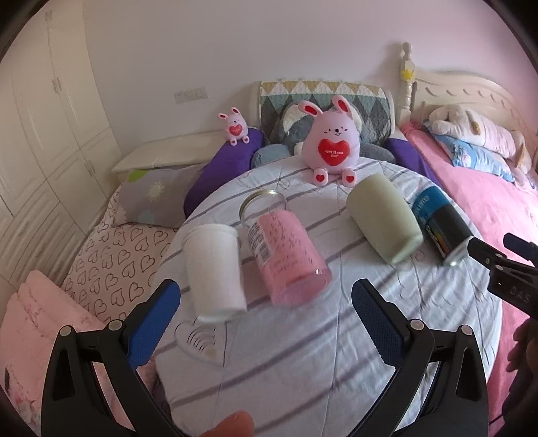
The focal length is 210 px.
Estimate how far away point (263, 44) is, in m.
0.839
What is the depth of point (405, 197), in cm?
31.8
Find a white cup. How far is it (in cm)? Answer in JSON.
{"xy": [210, 246], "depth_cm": 21.0}
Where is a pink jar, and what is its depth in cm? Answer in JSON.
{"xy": [294, 270], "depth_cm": 18.5}
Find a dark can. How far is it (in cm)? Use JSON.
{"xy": [434, 211], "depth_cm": 22.5}
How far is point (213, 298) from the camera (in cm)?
18.2
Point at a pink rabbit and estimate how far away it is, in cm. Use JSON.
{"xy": [331, 146], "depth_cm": 33.7}
